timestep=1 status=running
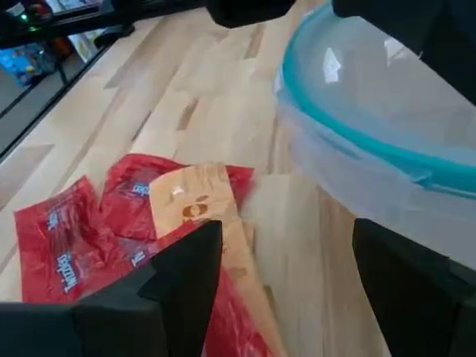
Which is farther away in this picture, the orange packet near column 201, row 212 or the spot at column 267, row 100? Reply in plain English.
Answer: Between the orange packet near column 201, row 212 and the spot at column 267, row 100, the greater distance from the camera belongs to the spot at column 267, row 100.
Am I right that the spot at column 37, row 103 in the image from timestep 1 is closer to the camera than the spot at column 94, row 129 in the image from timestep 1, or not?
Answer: no
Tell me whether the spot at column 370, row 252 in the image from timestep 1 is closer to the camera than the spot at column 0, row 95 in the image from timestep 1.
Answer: yes
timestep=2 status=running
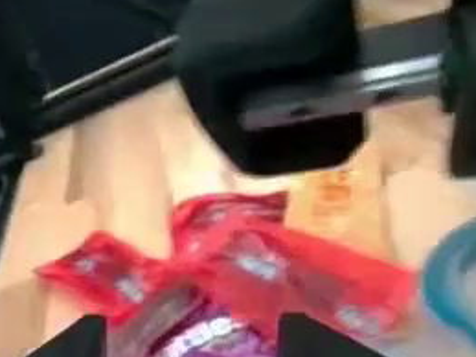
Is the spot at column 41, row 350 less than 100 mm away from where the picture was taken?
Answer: yes
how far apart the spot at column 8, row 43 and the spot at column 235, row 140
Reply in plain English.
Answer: The spot at column 8, row 43 and the spot at column 235, row 140 sit about 513 mm from each other.
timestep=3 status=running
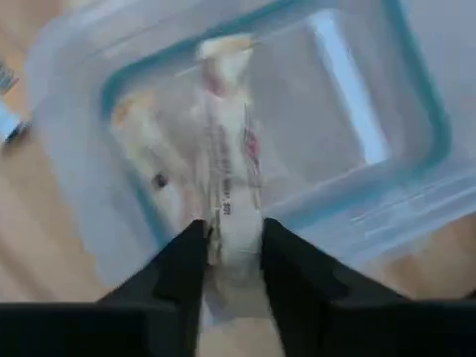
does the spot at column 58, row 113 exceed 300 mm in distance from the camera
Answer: no
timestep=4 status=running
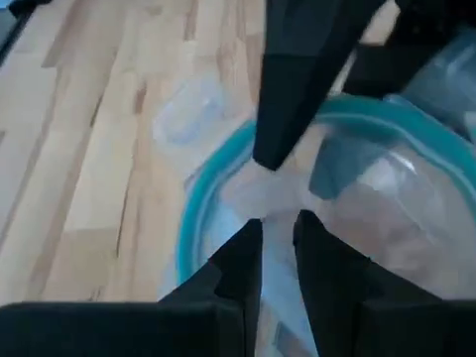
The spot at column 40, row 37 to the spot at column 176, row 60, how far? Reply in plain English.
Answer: A straight line from the spot at column 40, row 37 to the spot at column 176, row 60 would be 198 mm long.
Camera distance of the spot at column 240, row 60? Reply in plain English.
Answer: From where the picture was taken, the spot at column 240, row 60 is about 324 mm away.
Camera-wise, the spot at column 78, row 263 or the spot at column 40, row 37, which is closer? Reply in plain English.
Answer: Between the spot at column 40, row 37 and the spot at column 78, row 263, the nearer to the camera turns out to be the spot at column 78, row 263.
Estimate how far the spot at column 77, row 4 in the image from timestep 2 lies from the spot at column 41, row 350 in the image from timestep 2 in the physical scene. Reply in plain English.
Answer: The Euclidean distance from the spot at column 41, row 350 in the image from timestep 2 to the spot at column 77, row 4 in the image from timestep 2 measures 588 mm.
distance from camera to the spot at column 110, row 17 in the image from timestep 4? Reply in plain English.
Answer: The distance from the camera to the spot at column 110, row 17 in the image from timestep 4 is 409 mm.
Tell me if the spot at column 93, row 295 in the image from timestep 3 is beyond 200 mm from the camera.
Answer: no
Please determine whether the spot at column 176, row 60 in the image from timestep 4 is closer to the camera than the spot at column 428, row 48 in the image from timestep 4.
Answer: no
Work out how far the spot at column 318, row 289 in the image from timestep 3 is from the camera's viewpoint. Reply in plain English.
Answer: The distance from the camera to the spot at column 318, row 289 in the image from timestep 3 is 65 mm.
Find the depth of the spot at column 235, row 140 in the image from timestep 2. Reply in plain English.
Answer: Judging by eye, the spot at column 235, row 140 in the image from timestep 2 is 171 mm from the camera.
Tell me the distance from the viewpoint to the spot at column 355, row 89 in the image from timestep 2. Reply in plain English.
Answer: The picture puts the spot at column 355, row 89 in the image from timestep 2 at a depth of 158 mm.
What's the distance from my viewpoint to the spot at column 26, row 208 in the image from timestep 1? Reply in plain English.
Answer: The camera is separated from the spot at column 26, row 208 in the image from timestep 1 by 246 mm.
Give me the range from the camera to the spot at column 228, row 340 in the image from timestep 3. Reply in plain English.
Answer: The range from the camera to the spot at column 228, row 340 in the image from timestep 3 is 181 mm.
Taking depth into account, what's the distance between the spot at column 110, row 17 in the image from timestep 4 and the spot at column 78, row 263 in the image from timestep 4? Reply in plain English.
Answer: A straight line from the spot at column 110, row 17 in the image from timestep 4 to the spot at column 78, row 263 in the image from timestep 4 would be 322 mm long.
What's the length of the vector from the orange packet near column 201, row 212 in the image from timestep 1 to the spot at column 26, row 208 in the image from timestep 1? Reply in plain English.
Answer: Measured point to point, the orange packet near column 201, row 212 in the image from timestep 1 and the spot at column 26, row 208 in the image from timestep 1 are 151 mm apart.
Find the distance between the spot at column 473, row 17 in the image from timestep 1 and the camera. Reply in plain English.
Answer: The estimated depth of the spot at column 473, row 17 in the image from timestep 1 from the camera is 82 mm.
